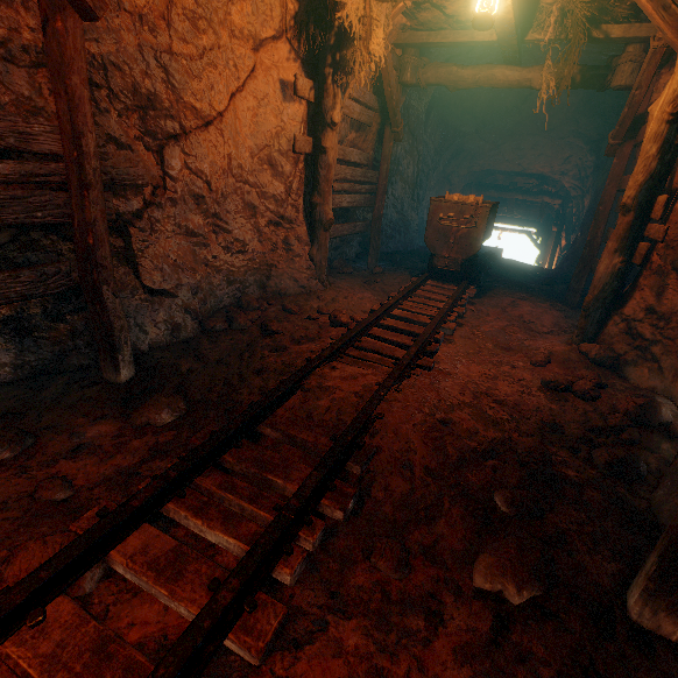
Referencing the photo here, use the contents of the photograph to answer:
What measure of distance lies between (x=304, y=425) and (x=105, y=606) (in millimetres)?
1437

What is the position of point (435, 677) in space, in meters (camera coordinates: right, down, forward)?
(0.41, 1.43, 1.58)

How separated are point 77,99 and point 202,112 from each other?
67.6 inches

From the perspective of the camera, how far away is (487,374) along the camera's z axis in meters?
4.09

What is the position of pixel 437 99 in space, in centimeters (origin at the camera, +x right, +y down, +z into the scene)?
(301, -728, 1117)

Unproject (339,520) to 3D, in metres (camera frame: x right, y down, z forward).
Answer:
(0.01, 1.05, 2.17)

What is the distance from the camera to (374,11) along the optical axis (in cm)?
472

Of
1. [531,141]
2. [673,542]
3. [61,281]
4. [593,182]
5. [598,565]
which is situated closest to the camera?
[673,542]

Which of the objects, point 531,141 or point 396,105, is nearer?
point 396,105

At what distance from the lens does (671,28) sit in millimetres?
4076

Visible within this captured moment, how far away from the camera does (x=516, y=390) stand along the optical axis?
3.80m

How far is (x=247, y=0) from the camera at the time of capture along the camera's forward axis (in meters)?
4.28

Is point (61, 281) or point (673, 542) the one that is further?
point (61, 281)

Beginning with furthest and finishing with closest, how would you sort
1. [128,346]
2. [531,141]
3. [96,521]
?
1. [531,141]
2. [128,346]
3. [96,521]

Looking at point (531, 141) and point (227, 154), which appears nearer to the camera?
point (227, 154)

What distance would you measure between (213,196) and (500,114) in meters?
10.2

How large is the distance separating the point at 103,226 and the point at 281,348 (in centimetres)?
193

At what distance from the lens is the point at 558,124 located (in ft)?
34.7

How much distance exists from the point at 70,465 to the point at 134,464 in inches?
15.9

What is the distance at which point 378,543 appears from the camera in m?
2.08

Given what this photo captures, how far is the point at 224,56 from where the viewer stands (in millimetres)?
4282

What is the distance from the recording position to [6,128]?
2547mm

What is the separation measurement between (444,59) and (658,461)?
30.3 ft
